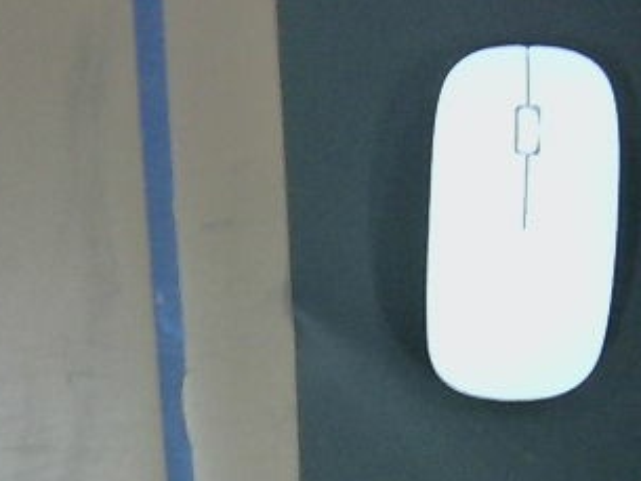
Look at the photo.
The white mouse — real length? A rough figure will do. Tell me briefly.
The longest side of the white mouse is approximately 0.11 meters.
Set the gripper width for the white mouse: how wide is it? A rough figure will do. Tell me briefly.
A grasp on the white mouse requires a jaw opening of about 0.06 meters.
